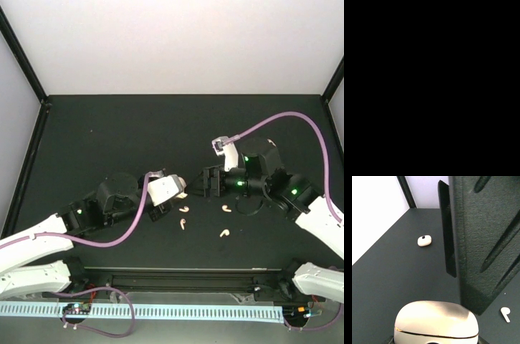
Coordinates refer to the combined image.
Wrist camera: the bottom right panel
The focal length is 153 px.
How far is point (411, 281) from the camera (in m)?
0.479
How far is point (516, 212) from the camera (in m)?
0.069
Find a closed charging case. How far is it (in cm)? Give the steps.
Pixel: (436, 325)
Edge pixels: (395, 322), (477, 322)
Size in the image = 477 - 395 = 82 px
Actual size ~ 4.9 cm
Depth = focal length * actual size / size in the image = 153 * 4.9 / 82 = 9.1 cm
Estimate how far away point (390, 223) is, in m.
0.799
